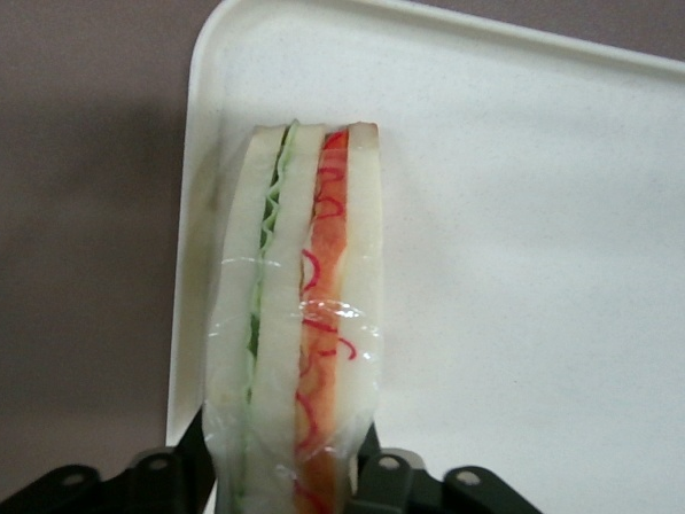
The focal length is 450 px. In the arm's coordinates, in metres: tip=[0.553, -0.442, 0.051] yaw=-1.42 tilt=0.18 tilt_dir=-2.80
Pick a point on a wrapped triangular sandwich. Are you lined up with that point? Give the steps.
Wrapped triangular sandwich: at (296, 345)
Where the gripper would land: (290, 361)
Offset right in the image ≈ 0.005 m
Offset up in the image ≈ 0.048 m
Image right, in the arm's axes = (cos(yaw), sin(yaw)) = (cos(-1.42), sin(-1.42)) = (0.150, -0.989)
Image up, in the arm's axes = (-sin(yaw), cos(yaw)) = (0.989, 0.150)
Move = offset right × image right + offset up × image up = 0.005 × (0.150, -0.989) + 0.048 × (0.989, 0.150) = (0.048, 0.002) m
New position = tip + move = (0.553, -0.442) + (0.048, 0.002) = (0.601, -0.440) m
Length of the move = √(0.048² + 0.002²) = 0.048 m
Lined up (within 0.02 m)? 0.048 ≥ 0.02, so no
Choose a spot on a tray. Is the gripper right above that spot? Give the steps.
Tray: at (524, 230)
Where the gripper would land: (290, 361)
Offset right in the image ≈ 0.102 m
Offset up in the image ≈ 0.060 m
Image right, in the arm's axes = (cos(yaw), sin(yaw)) = (cos(-1.42), sin(-1.42)) = (0.150, -0.989)
Image up, in the arm's axes = (-sin(yaw), cos(yaw)) = (0.989, 0.150)
Move = offset right × image right + offset up × image up = 0.102 × (0.150, -0.989) + 0.060 × (0.989, 0.150) = (0.075, -0.092) m
New position = tip + move = (0.553, -0.442) + (0.075, -0.092) = (0.628, -0.534) m
Length of the move = √(0.075² + (-0.092)²) = 0.119 m
Lined up (within 0.02 m)? 0.119 ≥ 0.02, so no
